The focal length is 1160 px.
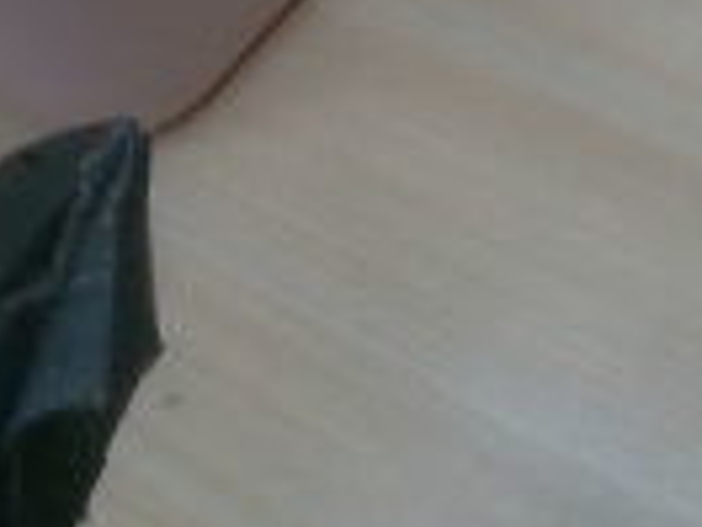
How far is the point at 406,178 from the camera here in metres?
0.180

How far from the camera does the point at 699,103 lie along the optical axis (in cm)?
17.8

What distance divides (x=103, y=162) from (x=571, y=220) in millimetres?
99

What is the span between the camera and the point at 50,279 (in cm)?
7.5

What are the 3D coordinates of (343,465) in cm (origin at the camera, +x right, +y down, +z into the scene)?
(-0.1, 2.6, 15.7)

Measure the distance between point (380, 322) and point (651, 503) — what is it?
0.045 m

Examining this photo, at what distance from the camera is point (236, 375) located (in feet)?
0.548

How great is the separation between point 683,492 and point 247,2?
4.06 inches

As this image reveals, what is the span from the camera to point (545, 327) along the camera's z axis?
0.163 meters

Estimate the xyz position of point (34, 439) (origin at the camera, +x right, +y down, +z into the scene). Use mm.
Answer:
(-19, 10, 74)

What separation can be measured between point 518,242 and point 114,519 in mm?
67

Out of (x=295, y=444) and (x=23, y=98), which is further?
(x=23, y=98)

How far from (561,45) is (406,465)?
0.250 ft

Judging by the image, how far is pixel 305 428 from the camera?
161mm

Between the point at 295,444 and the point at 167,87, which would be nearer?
the point at 295,444

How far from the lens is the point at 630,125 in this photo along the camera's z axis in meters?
0.178

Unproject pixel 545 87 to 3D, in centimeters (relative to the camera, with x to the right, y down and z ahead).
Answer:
(3.2, -2.9, 18.5)

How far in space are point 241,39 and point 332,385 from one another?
0.064m

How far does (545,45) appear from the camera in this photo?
0.190 metres

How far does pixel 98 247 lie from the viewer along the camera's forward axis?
0.272ft

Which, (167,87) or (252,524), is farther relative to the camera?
(167,87)
